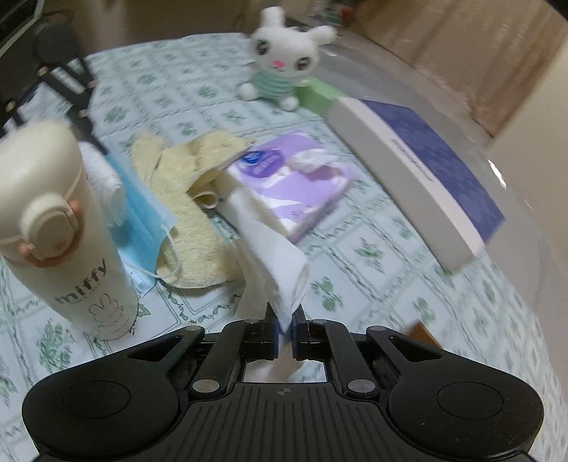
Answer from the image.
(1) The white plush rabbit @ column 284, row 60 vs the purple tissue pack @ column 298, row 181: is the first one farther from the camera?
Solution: yes
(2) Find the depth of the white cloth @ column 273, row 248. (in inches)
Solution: Roughly 5.1 inches from the viewpoint.
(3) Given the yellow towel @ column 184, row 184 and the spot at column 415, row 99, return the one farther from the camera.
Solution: The spot at column 415, row 99 lies farther out.
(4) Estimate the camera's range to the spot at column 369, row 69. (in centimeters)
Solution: Somewhere near 83.0 centimeters.
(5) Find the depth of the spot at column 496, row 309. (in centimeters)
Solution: Depth: 33.7 centimeters.
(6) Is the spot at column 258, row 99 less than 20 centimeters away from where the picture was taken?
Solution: no
